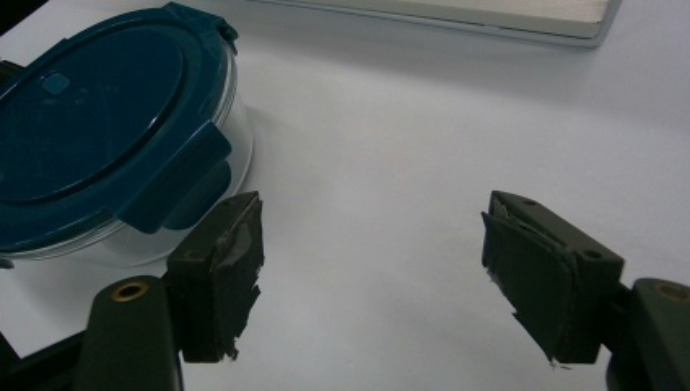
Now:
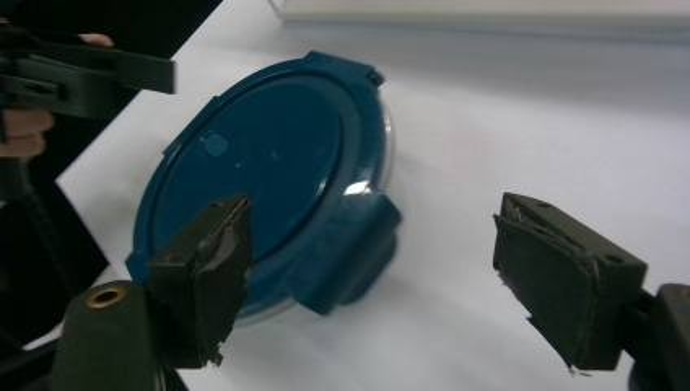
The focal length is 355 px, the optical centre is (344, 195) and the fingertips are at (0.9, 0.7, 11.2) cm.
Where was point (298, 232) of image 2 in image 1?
[127, 160]
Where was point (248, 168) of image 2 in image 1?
[86, 104]
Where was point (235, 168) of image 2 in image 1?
[73, 104]
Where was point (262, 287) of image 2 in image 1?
[79, 209]
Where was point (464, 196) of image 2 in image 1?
[315, 151]
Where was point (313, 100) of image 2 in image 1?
[162, 45]
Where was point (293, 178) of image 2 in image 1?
[129, 113]
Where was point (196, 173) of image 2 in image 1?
[29, 109]
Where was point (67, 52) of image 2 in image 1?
out of view
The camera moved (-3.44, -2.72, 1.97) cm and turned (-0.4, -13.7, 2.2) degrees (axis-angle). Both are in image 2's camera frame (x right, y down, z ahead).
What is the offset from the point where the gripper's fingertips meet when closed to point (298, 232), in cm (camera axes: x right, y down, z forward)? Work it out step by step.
Match in image 1: (127, 160)
Lens distortion: small
With the camera's turn undone = (127, 160) rotated by (0.4, 13.7, -2.2) degrees = (229, 167)
Shift in x = 229 − 298 = -69 px
Pixels from centre = 229 − 344 = -115 px
Depth = (focal length × move right − pixels from centre × move ahead) / shift = (355 × (-3.44) − (-115) × 1.97) / (-69) = (-1221.2 − (-226.55)) / (-69) = -994.65 / (-69) = 14.4 cm
Right of the camera = (x − centre x) × depth / focal length = (298 − 344) × 14.4 / 355 = -1.9 cm
Down from the camera = (y − centre y) × depth / focal length = (232 − 195) × 14.4 / 355 = 1.5 cm
From the fingertips = (right, down, depth) − fingertips = (-1.9, 1.5, 14.4) − (0.9, 0.7, 11.2) = (-2.8, 0.8, 3.2) cm
If I closed now, would that point be between the fingertips? no
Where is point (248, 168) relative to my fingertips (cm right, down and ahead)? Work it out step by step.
Match in image 1: (86, 104)
Lens distortion: small
With the camera's turn undone = (86, 104) rotated by (0.4, 13.7, -2.2) degrees = (195, 120)
Shift in x = 195 − 248 = -53 px
Pixels from centre = 195 − 344 = -149 px
Depth = (focal length × move right − pixels from centre × move ahead) / shift = (355 × (-3.44) − (-149) × 1.97) / (-53) = (-1221.2 − (-293.53)) / (-53) = -927.67 / (-53) = 17.5 cm
Right of the camera = (x − centre x) × depth / focal length = (248 − 344) × 17.5 / 355 = -4.7 cm
Down from the camera = (y − centre y) × depth / focal length = (168 − 195) × 17.5 / 355 = -1.3 cm
From the fingertips = (right, down, depth) − fingertips = (-4.7, -1.3, 17.5) − (0.9, 0.7, 11.2) = (-5.6, -2.0, 6.3) cm
If I closed now, would that point be between the fingertips? no
